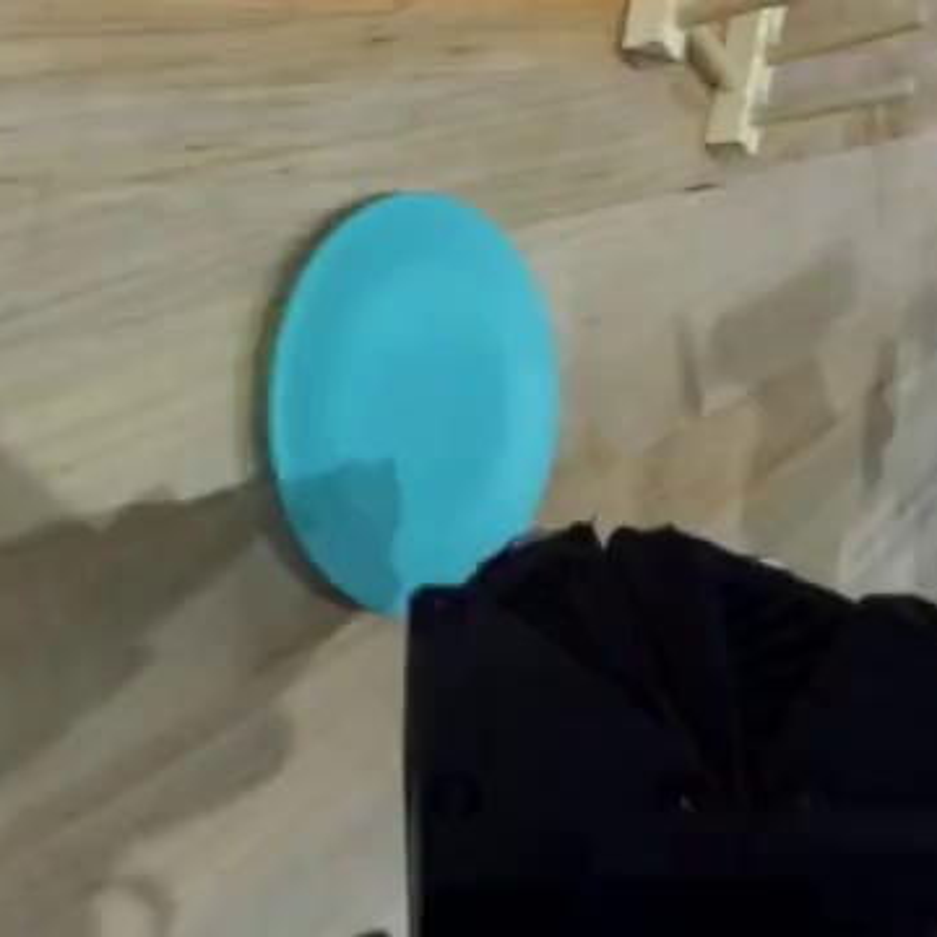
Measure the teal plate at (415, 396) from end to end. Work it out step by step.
True size ≈ 11.2 cm
Opposite edges: (406, 193), (406, 610)
Size in pixels = 610 - 193 = 417 px
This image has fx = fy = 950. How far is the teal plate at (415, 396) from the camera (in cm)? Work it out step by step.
Distance from the camera = focal length · true size / size in pixels = 950 · 11.2 / 417 = 25.5 cm
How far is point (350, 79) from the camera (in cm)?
24.0
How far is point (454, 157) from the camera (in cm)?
26.9
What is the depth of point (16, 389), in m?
0.19
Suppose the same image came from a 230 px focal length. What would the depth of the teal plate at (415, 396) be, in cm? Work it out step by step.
Distance from the camera = focal length · true size / size in pixels = 230 · 11.2 / 417 = 6.2 cm
